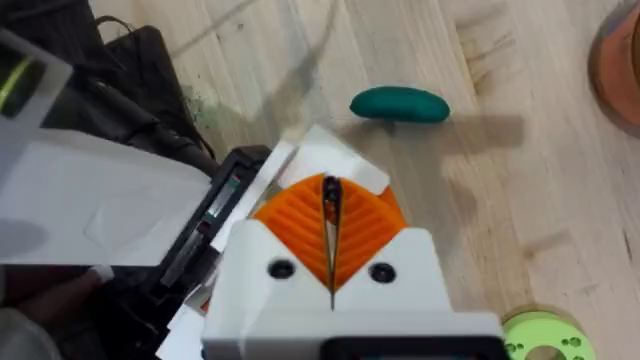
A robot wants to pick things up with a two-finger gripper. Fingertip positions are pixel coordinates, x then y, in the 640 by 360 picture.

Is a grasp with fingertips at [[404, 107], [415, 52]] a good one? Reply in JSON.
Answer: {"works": false, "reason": "finger_hits_object"}

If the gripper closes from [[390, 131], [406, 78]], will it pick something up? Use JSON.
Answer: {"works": true}

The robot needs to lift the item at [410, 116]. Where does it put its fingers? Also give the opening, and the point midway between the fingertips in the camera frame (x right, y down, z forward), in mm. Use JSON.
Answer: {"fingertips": [[396, 132], [403, 76]], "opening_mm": 53, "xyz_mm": [73, -68, 356]}

